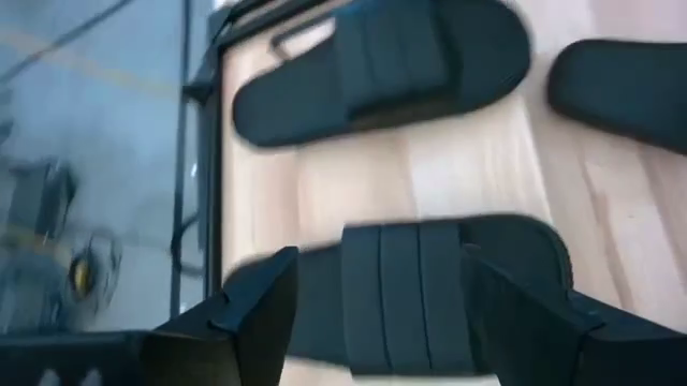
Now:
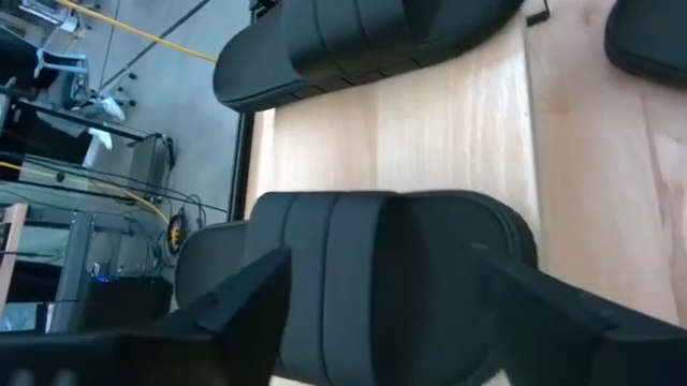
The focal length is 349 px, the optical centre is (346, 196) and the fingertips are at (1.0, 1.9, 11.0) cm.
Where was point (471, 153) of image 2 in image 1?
[497, 184]
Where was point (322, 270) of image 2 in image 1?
[418, 284]
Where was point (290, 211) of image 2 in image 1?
[381, 244]
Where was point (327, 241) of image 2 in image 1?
[420, 261]
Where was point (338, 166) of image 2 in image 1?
[375, 197]
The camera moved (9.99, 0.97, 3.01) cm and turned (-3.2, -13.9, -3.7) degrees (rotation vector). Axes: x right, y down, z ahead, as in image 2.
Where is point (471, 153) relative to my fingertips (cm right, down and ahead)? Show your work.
Match in image 1: (497, 184)
Lens distortion: small
Corrected for the turn = (497, 184) rotated by (3.2, 13.9, 3.7) degrees = (614, 175)
Disparity in x = 614 - 471 = 143 px
Pixels from centre = 614 - 346 = 268 px
Depth = (focal length * move right - pixels from centre * move ahead) / disparity = (349 * 9.99 - 268 * 3.01) / 143 = (3486.51 - 806.68) / 143 = 2679.83 / 143 = 18.7 cm
Right of the camera = (x - centre x) * depth / focal length = (471 - 346) * 18.7 / 349 = 6.7 cm
Down from the camera = (y - centre y) * depth / focal length = (153 - 196) * 18.7 / 349 = -2.3 cm
Offset = (right, down, depth) - fingertips = (6.7, -2.3, 18.7) - (1.0, 1.9, 11.0) = (5.7, -4.2, 7.7) cm
Between the fingers? no
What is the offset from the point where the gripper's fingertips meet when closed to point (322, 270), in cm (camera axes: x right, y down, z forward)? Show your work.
Match in image 1: (418, 284)
Lens distortion: small
Corrected for the turn = (418, 284) rotated by (3.2, 13.9, 3.7) degrees = (505, 277)
Disparity in x = 505 - 322 = 183 px
Pixels from centre = 505 - 346 = 159 px
Depth = (focal length * move right - pixels from centre * move ahead) / disparity = (349 * 9.99 - 159 * 3.01) / 183 = (3486.51 - 478.59) / 183 = 3007.92 / 183 = 16.4 cm
Right of the camera = (x - centre x) * depth / focal length = (322 - 346) * 16.4 / 349 = -1.1 cm
Down from the camera = (y - centre y) * depth / focal length = (270 - 196) * 16.4 / 349 = 3.5 cm
Offset = (right, down, depth) - fingertips = (-1.1, 3.5, 16.4) - (1.0, 1.9, 11.0) = (-2.1, 1.6, 5.4) cm
Between the fingers? no
